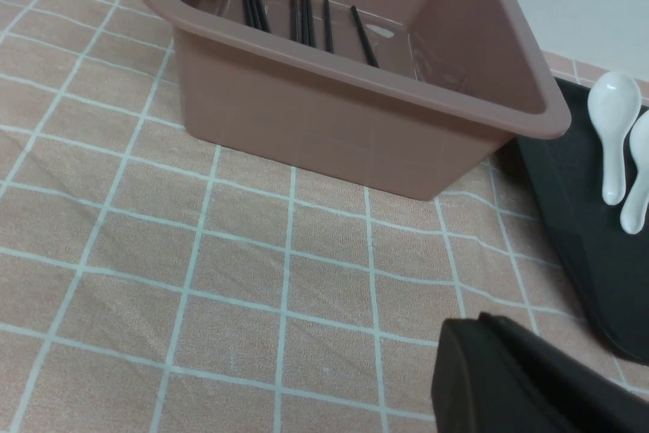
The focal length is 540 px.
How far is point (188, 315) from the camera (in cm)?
22.8
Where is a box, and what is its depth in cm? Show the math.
Pixel: (336, 120)
Edges: (181, 100), (563, 100)
Apparent span = 563 - 181 = 382 px
Real span: about 19.8 cm
Distance = focal length * real span / apparent span = 540 * 19.8 / 382 = 28.0 cm
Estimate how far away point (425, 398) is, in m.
0.237
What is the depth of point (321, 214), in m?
0.294
